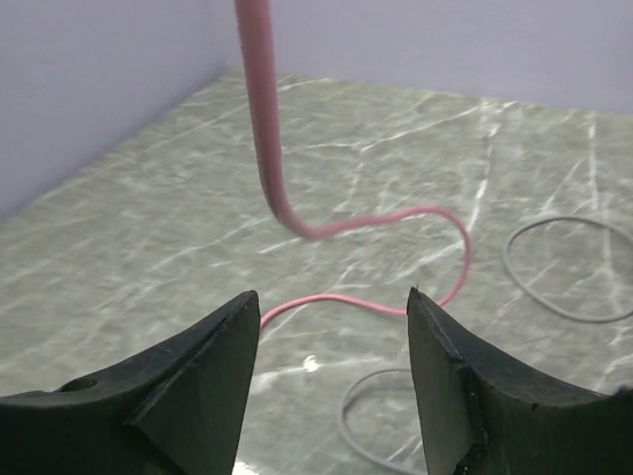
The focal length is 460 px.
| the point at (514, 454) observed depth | 2.0 inches |
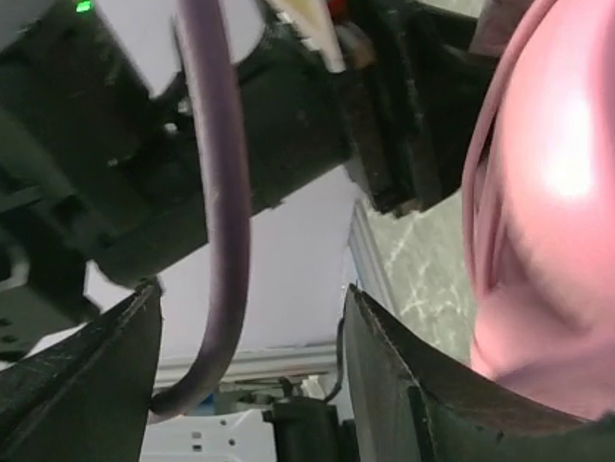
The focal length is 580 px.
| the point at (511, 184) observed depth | 5.3 inches |
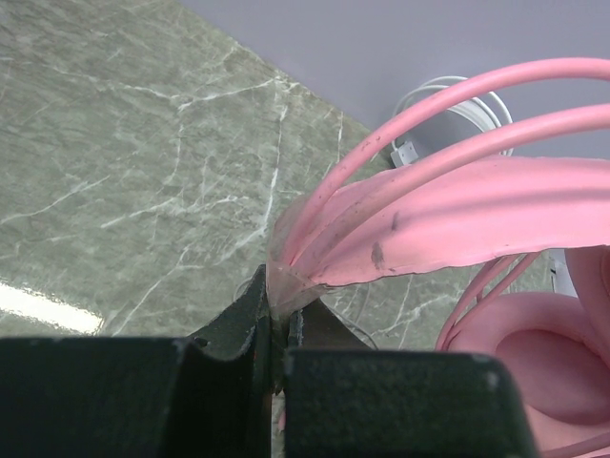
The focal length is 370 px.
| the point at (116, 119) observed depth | 16.3 inches |
